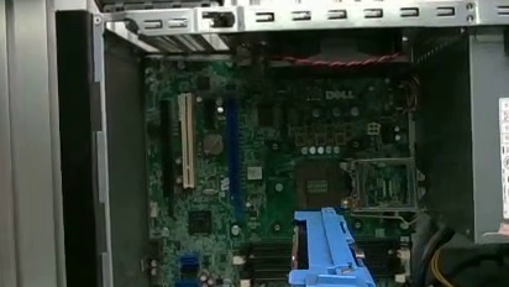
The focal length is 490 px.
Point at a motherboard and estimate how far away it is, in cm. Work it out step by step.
Position in the image: (251, 144)
Edges: (148, 187), (416, 180)
Size in the image = √((416 − 148)² + (187 − 180)²) = 268 px
Actual size ≈ 24.4 cm
Distance = focal length × actual size ÷ size in the image = 490 × 24.4 ÷ 268 = 44.6 cm
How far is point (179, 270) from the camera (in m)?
0.452
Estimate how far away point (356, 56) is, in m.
0.307
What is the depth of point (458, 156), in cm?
34.0
